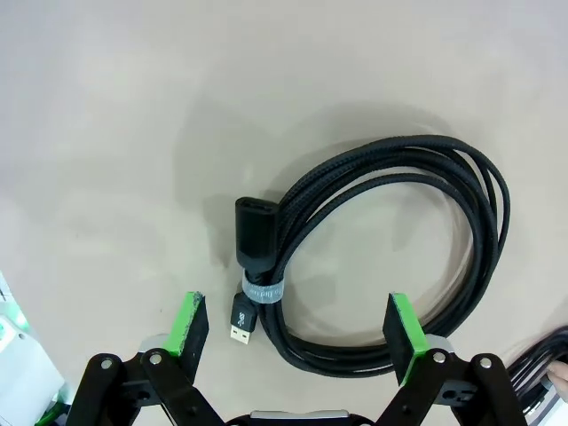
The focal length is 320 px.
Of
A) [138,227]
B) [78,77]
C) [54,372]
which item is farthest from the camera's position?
[54,372]

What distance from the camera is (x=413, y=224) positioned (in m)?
0.161

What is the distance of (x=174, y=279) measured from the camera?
16.6 cm

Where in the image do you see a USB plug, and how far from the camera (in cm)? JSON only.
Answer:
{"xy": [242, 321], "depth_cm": 17.0}

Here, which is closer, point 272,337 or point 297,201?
point 297,201

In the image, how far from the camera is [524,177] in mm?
154

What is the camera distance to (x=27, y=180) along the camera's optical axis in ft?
0.447

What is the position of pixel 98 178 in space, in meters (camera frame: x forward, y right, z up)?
(0.140, -0.093, 0.021)

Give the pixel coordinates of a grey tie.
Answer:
(264, 291)

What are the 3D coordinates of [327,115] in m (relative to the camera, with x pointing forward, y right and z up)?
(0.136, 0.019, 0.046)

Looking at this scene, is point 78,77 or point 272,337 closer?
point 78,77

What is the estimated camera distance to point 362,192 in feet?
0.478

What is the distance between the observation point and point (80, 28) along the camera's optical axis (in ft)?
0.358

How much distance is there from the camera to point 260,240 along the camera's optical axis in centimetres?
13.3

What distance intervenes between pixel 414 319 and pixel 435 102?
0.329ft

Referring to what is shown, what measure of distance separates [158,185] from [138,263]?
0.048 metres

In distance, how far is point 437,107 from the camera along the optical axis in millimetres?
136

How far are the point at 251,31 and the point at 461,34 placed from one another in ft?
0.334

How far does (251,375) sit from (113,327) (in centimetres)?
9.9
